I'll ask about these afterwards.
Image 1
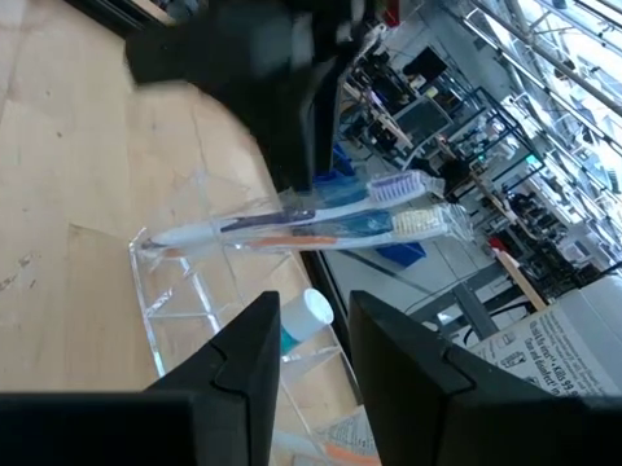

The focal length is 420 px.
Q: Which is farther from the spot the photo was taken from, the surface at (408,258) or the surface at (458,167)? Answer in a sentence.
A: The surface at (458,167) is deeper.
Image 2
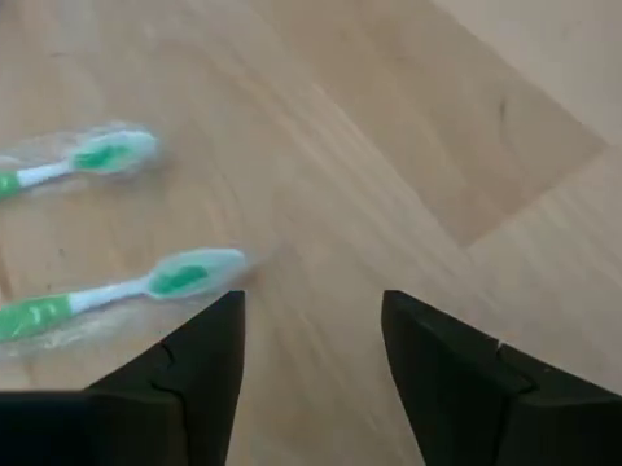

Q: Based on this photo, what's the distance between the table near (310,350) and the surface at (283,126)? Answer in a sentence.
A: They're about 0.077 m apart.
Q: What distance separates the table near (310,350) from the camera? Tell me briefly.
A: Maybe 0.121 m.
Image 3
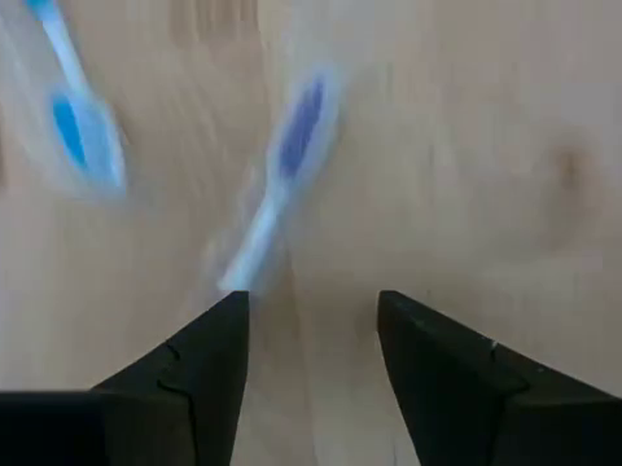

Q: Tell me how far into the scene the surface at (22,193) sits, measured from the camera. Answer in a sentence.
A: It's roughly 0.133 m from the lens.
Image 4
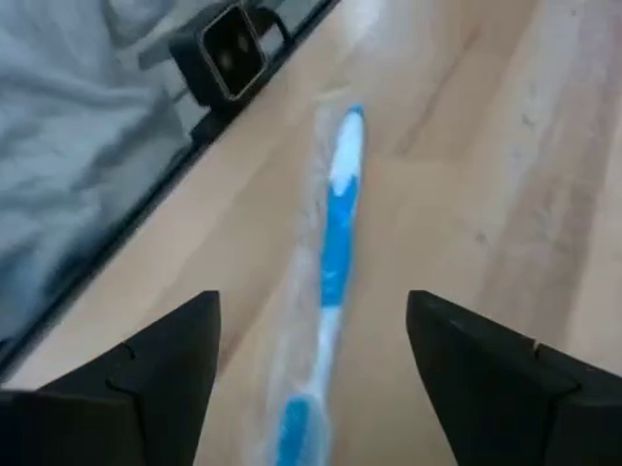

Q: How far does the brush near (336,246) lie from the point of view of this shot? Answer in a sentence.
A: It's roughly 0.163 m from the lens.
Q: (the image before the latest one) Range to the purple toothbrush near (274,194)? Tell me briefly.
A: Depth: 0.118 m.
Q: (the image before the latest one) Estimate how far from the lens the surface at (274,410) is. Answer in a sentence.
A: It's roughly 0.120 m from the lens.
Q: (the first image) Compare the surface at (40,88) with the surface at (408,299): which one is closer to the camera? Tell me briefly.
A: Going with the surface at (40,88).
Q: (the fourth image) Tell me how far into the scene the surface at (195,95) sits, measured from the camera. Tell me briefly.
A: 0.243 m or so.
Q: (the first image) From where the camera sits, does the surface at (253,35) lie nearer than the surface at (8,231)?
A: Yes.
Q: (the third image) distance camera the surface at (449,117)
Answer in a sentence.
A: It's 0.114 m away.
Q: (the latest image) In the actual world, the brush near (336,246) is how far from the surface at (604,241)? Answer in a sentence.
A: It comes to 0.086 m.
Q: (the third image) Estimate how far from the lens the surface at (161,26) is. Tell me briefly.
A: Roughly 0.126 m.
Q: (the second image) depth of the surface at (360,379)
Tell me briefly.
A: 0.116 m or so.
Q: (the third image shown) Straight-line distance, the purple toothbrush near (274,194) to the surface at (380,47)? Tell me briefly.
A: Approximately 0.050 m.
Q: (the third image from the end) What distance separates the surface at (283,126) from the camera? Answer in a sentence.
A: That's 0.148 m.
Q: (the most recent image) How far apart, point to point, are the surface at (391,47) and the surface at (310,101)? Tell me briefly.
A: Roughly 0.063 m in a straight line.
